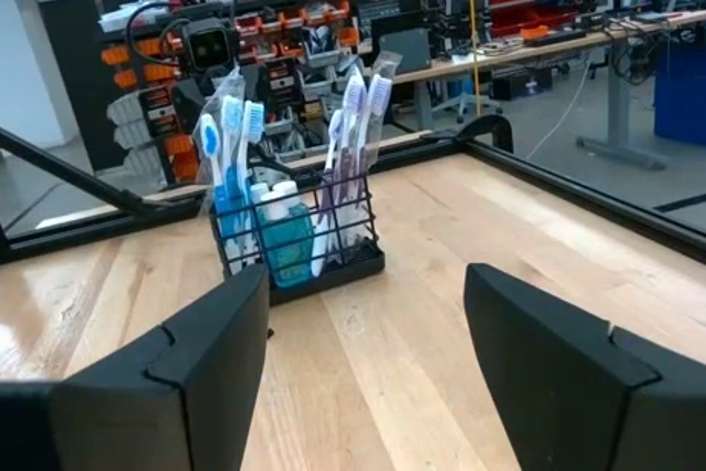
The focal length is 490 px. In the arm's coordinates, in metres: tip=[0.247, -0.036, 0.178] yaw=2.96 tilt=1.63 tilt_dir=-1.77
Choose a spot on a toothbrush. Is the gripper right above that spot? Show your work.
Toothbrush: at (324, 240)
Where the gripper would land: below the image
Gap right in the image ≈ -0.028 m
Gap up in the image ≈ 0.336 m
Image right, in the arm's axes = (cos(yaw), sin(yaw)) = (cos(2.96), sin(2.96)) = (-0.984, 0.181)
Image up, in the arm's axes = (-sin(yaw), cos(yaw)) = (-0.181, -0.984)
Move = gap right * image right + gap up * image up = -0.028 * (-0.984, 0.181) + 0.336 * (-0.181, -0.984) = (-0.033, -0.336) m
New position = tip + move = (0.247, -0.036) + (-0.033, -0.336) = (0.214, -0.372) m
Length of the move = sqrt((-0.033)^2 + (-0.336)^2) = 0.338 m
Lined up (within 0.02 m)? 0.338 >= 0.02, so no
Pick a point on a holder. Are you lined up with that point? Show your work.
Holder: at (335, 201)
Where the gripper would land: below the image
Gap right in the image ≈ -0.011 m
Gap up in the image ≈ 0.343 m
Image right, in the arm's axes = (cos(yaw), sin(yaw)) = (cos(2.96), sin(2.96)) = (-0.984, 0.181)
Image up, in the arm's axes = (-sin(yaw), cos(yaw)) = (-0.181, -0.984)
Move = gap right * image right + gap up * image up = -0.011 * (-0.984, 0.181) + 0.343 * (-0.181, -0.984) = (-0.051, -0.340) m
New position = tip + move = (0.247, -0.036) + (-0.051, -0.340) = (0.196, -0.376) m
Length of the move = sqrt((-0.051)^2 + (-0.340)^2) = 0.344 m
Lined up (within 0.02 m)? 0.344 >= 0.02, so no
